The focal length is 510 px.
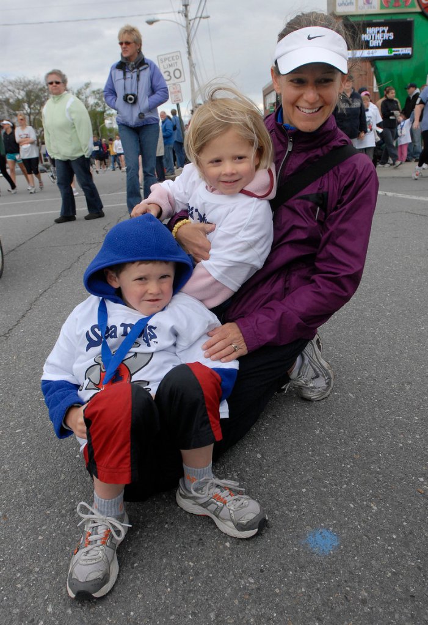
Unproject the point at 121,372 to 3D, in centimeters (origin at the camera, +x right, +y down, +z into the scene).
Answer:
(-32, 20, 173)

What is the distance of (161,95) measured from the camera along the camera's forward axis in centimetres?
615

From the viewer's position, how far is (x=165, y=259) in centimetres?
177

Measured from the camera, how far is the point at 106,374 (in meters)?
1.69

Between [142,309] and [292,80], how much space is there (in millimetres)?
1004

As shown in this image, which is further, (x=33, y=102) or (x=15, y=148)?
(x=33, y=102)

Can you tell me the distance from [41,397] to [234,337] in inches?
49.2

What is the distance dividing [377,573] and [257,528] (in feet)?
1.21

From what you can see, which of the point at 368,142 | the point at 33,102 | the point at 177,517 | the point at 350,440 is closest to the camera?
the point at 177,517

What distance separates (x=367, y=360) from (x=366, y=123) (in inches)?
313

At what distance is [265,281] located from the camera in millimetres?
2029

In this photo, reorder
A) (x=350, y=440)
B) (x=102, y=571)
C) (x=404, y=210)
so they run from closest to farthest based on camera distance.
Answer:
(x=102, y=571)
(x=350, y=440)
(x=404, y=210)

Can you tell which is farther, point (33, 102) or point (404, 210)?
point (33, 102)

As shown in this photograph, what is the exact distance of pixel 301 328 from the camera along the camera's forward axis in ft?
6.29

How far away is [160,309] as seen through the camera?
5.98 feet

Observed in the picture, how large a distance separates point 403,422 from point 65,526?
1428 mm

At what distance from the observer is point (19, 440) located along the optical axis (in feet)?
7.30

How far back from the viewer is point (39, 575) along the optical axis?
1533mm

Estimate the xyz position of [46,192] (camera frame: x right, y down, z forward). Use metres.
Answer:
(-4.57, -3.27, 13.76)

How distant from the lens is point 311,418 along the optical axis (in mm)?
2266

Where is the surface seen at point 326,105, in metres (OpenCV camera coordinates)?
(0.42, -0.77, 1.87)

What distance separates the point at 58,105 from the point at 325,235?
628cm
